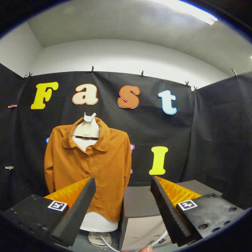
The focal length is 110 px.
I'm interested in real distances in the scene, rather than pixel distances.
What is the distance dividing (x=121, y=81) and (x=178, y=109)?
63.4 centimetres

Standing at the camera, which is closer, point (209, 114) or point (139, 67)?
point (209, 114)

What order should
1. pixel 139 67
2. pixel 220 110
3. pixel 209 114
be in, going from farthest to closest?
pixel 139 67 → pixel 209 114 → pixel 220 110

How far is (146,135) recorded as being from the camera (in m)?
0.976

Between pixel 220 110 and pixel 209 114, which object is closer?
pixel 220 110

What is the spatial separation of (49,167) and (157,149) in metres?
0.846

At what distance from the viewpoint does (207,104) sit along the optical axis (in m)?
0.946

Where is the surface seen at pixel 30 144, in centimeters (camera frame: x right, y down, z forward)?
(-86.4, 17.9, 75.8)

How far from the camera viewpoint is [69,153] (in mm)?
480

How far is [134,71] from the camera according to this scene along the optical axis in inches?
43.38

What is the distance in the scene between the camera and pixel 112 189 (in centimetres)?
46.2

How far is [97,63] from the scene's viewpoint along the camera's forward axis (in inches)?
42.10

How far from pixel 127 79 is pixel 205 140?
1.005 m

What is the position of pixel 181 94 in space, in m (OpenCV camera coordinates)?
(0.601, -0.393, 1.093)

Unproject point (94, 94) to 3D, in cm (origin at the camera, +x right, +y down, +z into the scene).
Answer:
(-28.1, -31.6, 95.5)

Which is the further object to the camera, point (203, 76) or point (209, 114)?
point (203, 76)

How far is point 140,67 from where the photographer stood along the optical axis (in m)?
1.124

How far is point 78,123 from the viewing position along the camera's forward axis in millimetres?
533

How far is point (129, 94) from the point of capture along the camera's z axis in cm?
100.5

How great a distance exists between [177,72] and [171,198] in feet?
5.050

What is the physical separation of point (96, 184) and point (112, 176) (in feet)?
0.312

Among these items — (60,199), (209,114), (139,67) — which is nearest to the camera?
(60,199)

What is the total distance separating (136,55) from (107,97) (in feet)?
2.674
